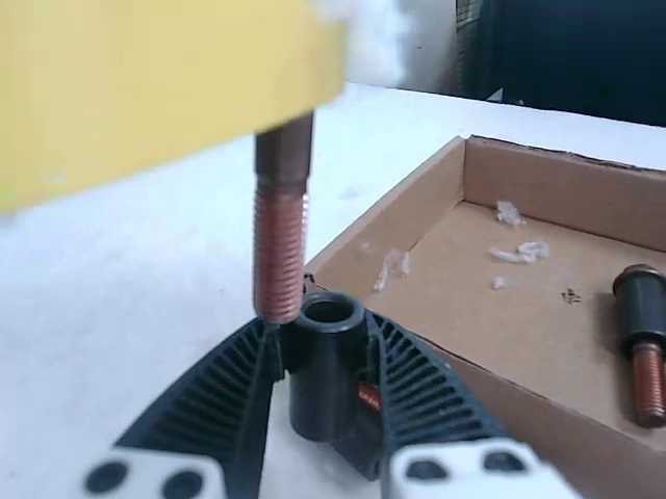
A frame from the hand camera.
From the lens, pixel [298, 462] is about 6.9 in away.
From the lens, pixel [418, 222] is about 10.5 in away.
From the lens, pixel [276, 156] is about 3.4 in away.
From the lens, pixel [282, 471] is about 6.8 in away.
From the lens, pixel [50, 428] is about 7.5 in away.
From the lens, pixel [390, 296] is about 9.3 in away.
